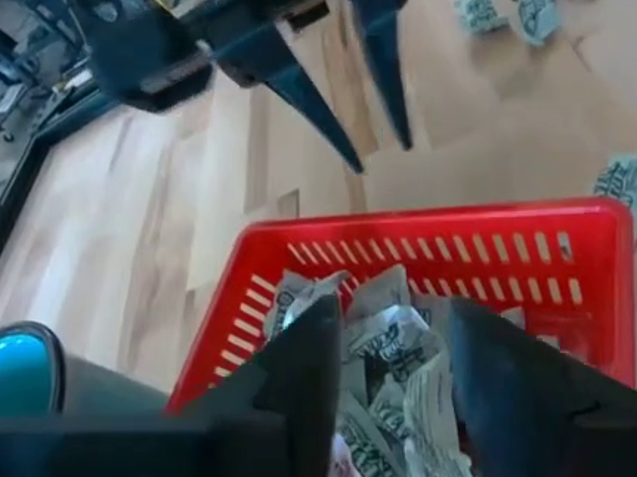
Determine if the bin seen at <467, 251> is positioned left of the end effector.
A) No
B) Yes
A
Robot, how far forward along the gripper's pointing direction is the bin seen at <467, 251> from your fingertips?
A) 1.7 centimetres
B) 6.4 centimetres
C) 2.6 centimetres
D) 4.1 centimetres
B
